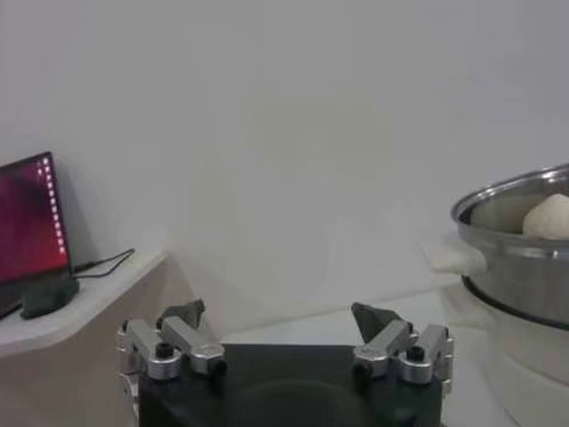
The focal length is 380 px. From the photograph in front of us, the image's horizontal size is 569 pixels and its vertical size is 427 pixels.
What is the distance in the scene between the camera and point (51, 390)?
2.777 feet

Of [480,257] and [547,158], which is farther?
[547,158]

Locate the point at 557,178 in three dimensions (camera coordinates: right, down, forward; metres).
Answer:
(0.329, -0.042, 0.473)

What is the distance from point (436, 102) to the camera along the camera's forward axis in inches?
26.19

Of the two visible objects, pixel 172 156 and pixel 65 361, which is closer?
pixel 172 156

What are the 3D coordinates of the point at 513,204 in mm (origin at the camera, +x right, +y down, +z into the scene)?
(277, -10, 472)

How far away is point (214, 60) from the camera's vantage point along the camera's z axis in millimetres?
693

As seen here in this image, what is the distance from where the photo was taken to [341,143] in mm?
695

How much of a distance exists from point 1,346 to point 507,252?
557 mm

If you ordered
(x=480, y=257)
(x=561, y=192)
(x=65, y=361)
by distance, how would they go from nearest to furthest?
(x=480, y=257) → (x=561, y=192) → (x=65, y=361)

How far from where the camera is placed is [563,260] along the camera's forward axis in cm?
28.5

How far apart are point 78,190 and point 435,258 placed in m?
0.694

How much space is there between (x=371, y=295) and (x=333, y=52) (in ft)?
1.471

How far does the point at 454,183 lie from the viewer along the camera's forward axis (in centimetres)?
68.6

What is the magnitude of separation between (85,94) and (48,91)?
0.081 meters

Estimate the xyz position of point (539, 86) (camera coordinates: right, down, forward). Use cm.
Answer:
(41.6, -20.7, 64.0)

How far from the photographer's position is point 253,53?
0.684m

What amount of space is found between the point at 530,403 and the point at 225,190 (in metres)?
0.550

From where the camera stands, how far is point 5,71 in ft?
2.415

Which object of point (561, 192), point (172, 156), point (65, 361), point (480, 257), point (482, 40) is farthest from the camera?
point (65, 361)

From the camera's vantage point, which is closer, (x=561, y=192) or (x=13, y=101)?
(x=561, y=192)

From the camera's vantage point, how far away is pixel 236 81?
0.695m

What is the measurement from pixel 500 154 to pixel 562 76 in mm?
149
